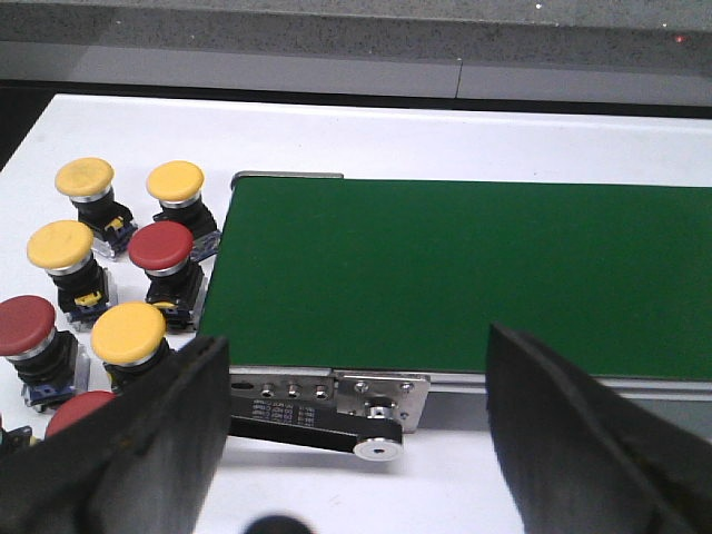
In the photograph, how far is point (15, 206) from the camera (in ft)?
1.51

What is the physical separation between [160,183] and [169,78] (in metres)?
0.23

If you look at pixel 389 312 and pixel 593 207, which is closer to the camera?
pixel 389 312

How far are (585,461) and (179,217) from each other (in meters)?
0.35

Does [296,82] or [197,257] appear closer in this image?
[197,257]

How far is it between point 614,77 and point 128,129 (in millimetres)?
470

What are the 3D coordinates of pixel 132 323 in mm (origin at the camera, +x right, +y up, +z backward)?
(-123, -44, -301)

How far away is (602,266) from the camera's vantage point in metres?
0.34

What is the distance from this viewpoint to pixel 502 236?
357 millimetres

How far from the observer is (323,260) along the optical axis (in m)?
0.34

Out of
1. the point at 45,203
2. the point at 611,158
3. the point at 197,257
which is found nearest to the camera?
the point at 197,257

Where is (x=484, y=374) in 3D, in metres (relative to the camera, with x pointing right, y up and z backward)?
(0.068, -0.070, -0.291)

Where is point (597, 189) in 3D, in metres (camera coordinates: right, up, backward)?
(0.170, 0.037, -0.386)

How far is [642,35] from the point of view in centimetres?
48.7

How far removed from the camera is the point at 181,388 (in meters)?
0.09

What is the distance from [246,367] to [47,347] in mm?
117

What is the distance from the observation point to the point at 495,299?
324 millimetres

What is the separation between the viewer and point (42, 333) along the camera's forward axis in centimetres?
29.8

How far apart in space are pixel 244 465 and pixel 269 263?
121 millimetres

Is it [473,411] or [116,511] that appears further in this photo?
[473,411]

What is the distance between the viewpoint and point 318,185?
0.39 m

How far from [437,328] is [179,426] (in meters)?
0.23

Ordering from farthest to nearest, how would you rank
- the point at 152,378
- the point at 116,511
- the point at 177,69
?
the point at 177,69 > the point at 152,378 > the point at 116,511
